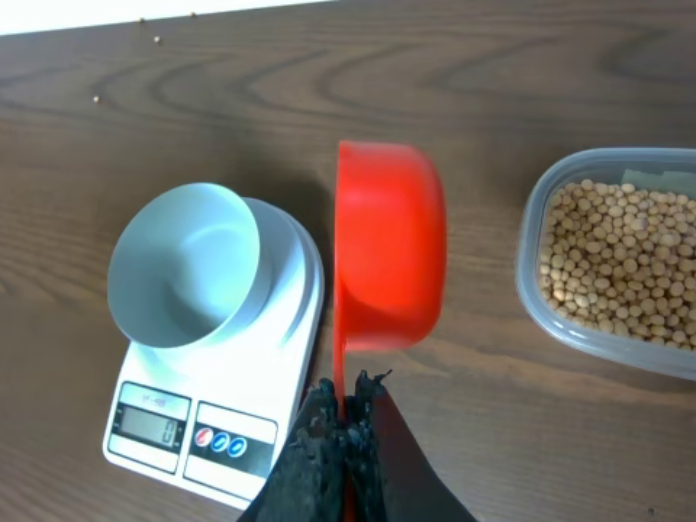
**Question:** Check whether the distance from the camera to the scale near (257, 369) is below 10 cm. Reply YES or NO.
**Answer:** NO

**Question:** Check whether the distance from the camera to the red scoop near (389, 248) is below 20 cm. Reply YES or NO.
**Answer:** YES

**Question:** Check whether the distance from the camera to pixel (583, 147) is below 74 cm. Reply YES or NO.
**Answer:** YES

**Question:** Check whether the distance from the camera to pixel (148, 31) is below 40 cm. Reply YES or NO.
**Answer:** NO

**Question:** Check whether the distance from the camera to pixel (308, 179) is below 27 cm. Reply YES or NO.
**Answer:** NO

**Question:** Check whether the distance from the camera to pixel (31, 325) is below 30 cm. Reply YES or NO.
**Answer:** NO

